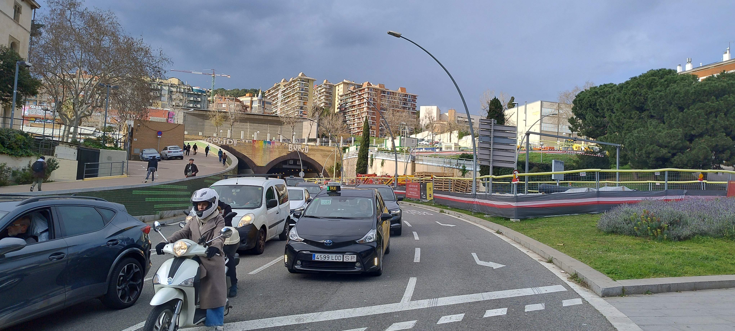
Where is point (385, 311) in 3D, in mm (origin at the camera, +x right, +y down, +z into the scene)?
(226, 1881, 6113)

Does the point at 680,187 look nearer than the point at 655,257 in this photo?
No

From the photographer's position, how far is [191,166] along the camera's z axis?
28609mm

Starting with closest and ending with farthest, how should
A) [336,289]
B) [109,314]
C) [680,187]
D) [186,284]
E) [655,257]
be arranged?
[186,284]
[109,314]
[336,289]
[655,257]
[680,187]

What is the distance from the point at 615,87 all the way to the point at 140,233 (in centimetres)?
5426

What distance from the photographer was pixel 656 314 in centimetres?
601

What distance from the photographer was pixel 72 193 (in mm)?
13031

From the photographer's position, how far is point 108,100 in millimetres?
38344

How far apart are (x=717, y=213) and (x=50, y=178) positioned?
3271 centimetres

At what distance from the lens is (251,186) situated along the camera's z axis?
1170 centimetres

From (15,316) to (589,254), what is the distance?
9.37m

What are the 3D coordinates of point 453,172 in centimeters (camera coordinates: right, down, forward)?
(975, 83, 5378)

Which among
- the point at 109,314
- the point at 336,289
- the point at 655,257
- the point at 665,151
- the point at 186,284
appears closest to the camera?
the point at 186,284

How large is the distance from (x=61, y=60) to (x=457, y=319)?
40.6m

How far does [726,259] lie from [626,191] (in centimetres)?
969

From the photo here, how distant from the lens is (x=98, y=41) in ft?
123

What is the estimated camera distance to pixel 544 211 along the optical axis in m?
17.6

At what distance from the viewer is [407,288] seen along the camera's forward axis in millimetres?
7539

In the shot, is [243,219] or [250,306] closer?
[250,306]

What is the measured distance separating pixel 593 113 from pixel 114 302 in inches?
2151

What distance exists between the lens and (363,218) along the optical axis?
9.12m

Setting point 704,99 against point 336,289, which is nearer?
point 336,289

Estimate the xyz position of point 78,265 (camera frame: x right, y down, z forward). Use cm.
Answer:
(-323, 112, 531)
